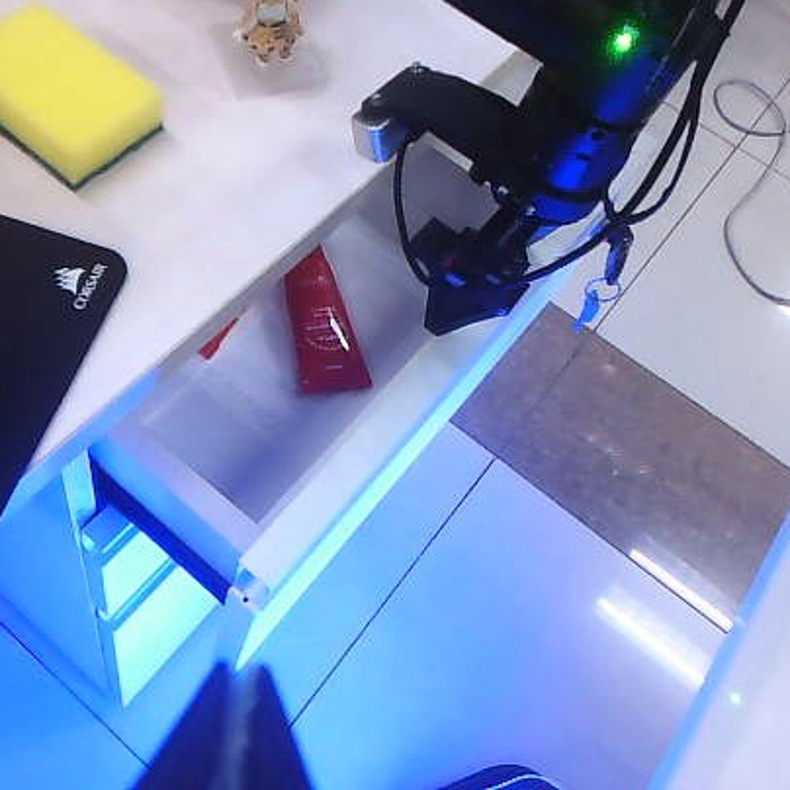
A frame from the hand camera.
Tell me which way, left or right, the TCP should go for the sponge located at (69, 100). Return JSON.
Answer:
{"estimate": "left"}
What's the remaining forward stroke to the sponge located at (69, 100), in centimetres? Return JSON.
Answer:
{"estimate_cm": 40.4}
